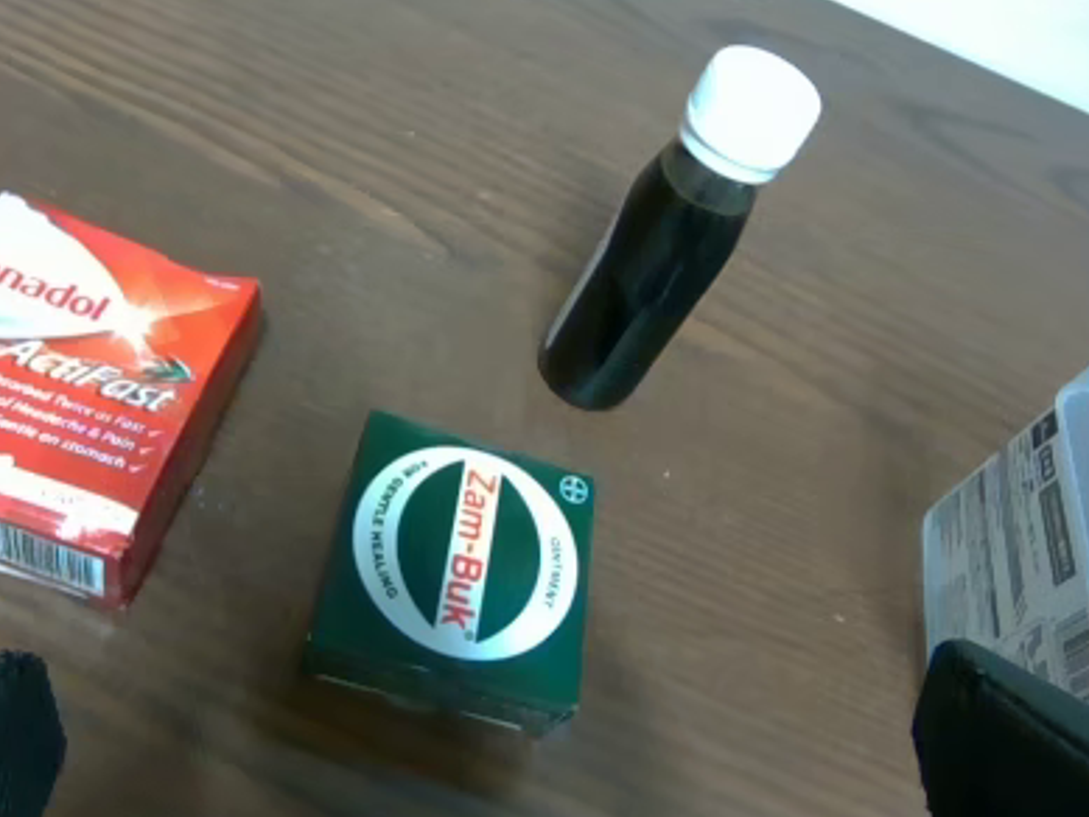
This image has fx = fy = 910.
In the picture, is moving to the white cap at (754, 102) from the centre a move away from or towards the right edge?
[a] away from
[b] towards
[b] towards
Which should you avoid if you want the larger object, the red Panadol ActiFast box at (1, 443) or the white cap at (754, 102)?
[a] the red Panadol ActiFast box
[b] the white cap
[b] the white cap
